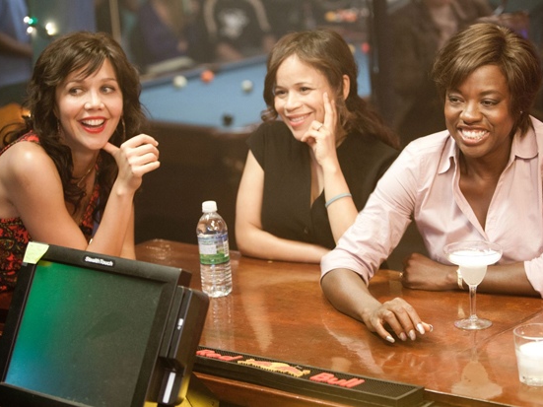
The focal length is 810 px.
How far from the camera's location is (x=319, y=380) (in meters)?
1.76

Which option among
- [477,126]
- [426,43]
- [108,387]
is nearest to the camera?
[108,387]

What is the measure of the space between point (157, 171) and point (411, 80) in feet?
5.39

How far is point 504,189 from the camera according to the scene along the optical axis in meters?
2.37

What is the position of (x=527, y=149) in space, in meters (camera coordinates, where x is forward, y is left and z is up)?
(2.33, -0.74, 0.16)

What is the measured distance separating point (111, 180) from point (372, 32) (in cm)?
194

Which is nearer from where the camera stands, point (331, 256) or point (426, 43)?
point (331, 256)

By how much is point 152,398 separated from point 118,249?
1124 mm

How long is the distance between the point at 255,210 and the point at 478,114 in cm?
101

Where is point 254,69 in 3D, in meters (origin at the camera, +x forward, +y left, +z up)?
(4.57, 0.09, 0.76)

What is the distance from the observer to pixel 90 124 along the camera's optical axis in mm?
2666

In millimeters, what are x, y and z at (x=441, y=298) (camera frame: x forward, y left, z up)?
(2266, -477, -266)

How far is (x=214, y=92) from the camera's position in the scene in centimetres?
466

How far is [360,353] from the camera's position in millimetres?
1940

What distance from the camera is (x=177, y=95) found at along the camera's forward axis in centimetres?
475

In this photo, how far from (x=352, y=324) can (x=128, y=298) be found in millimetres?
699

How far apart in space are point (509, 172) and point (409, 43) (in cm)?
189

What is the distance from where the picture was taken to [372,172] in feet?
9.69

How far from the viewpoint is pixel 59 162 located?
258 centimetres

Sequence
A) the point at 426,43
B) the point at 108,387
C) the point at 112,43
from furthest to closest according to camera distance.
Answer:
the point at 426,43
the point at 112,43
the point at 108,387

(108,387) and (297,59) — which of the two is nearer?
(108,387)

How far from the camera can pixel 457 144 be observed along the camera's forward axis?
94.4 inches

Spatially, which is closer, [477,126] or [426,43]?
[477,126]
